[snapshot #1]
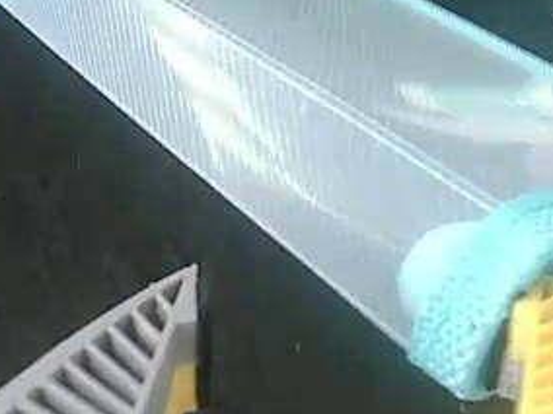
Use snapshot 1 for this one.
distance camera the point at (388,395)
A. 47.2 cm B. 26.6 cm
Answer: B
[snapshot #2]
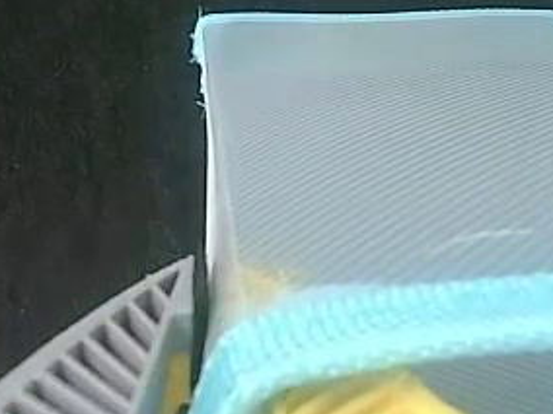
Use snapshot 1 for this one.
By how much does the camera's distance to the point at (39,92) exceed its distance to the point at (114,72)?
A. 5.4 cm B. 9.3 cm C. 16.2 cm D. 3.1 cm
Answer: B
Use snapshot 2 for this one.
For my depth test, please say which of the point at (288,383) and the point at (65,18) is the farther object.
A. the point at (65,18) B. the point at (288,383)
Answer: A
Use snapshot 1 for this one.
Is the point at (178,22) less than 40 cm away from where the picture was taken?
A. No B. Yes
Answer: B
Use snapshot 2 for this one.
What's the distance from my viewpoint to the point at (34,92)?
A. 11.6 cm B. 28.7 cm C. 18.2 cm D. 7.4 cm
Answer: B
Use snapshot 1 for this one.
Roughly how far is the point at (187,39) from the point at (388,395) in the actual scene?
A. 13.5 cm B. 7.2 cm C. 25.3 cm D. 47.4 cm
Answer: A
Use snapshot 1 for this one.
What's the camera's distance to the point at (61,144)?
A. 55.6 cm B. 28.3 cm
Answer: B
